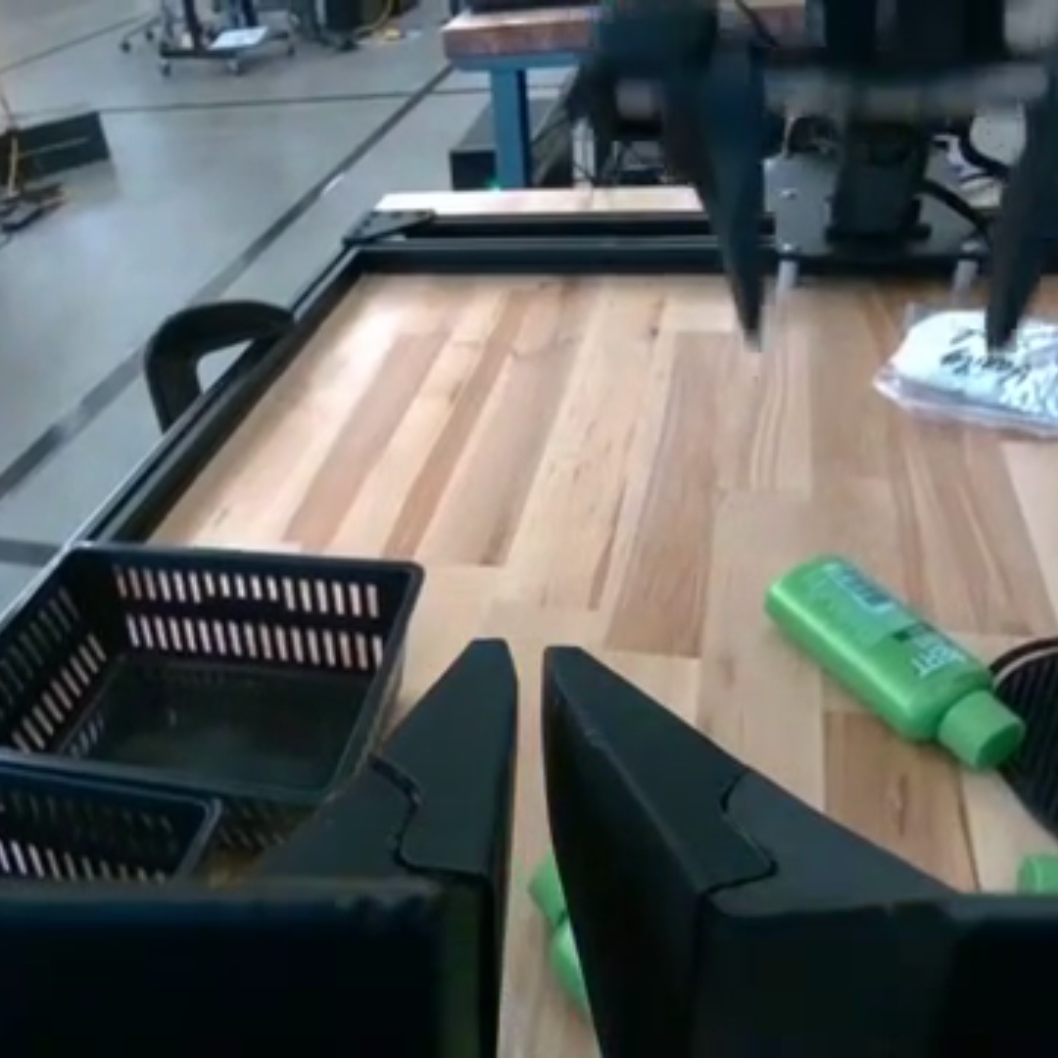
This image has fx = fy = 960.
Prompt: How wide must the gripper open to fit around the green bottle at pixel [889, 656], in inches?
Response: 1.4 in

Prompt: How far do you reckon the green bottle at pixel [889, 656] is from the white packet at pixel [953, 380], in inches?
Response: 9.0 in

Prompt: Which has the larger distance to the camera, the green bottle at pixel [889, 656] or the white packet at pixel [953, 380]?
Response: The white packet

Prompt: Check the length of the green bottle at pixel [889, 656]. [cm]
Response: 9.8 cm

